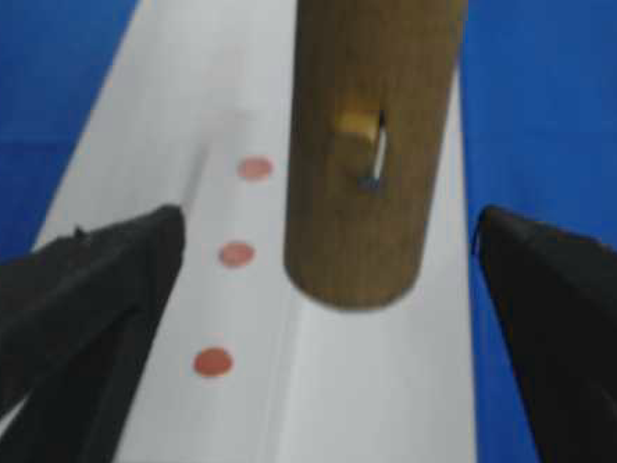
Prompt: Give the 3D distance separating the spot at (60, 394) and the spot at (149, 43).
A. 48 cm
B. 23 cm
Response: A

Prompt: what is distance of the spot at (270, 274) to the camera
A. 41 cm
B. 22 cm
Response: A

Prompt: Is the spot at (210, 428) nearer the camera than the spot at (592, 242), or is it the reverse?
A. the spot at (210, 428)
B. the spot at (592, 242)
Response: B

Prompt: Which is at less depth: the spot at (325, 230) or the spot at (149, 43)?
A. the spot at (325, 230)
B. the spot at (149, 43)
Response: A

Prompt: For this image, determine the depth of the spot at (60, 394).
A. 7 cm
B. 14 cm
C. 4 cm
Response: B

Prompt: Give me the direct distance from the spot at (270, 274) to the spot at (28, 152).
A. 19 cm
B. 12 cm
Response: A

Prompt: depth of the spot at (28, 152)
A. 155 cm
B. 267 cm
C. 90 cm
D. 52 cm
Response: D

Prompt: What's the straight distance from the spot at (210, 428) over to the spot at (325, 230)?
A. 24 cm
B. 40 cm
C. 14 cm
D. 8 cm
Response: C

